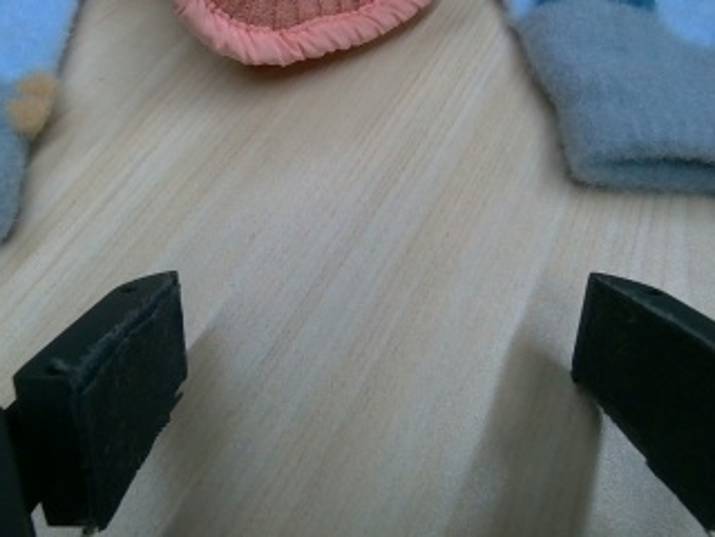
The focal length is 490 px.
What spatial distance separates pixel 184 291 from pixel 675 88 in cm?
13.4

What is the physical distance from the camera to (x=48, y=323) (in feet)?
0.344

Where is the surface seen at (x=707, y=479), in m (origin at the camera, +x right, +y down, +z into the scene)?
(0.047, 0.029, 0.067)

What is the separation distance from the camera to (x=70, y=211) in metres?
0.118

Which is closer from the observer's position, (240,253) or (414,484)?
(414,484)

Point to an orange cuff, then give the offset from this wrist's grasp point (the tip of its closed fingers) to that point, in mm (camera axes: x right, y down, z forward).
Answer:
[300, 23], offset (-20, -73, 16)

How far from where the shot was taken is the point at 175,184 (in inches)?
4.86

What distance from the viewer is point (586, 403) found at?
4.05 inches

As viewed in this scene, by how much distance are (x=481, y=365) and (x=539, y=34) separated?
4.04 inches

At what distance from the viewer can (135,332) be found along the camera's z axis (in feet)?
0.226

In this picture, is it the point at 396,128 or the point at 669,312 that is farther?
the point at 396,128

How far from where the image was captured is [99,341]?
63 mm

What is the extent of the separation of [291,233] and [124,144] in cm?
5.5

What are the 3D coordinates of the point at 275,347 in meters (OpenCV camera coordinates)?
(-0.018, 0.017, 0.105)

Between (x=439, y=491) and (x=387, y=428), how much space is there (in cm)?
1.5

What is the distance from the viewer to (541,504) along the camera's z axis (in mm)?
94

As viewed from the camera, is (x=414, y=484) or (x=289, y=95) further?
(x=289, y=95)

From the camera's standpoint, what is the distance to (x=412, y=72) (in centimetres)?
14.6
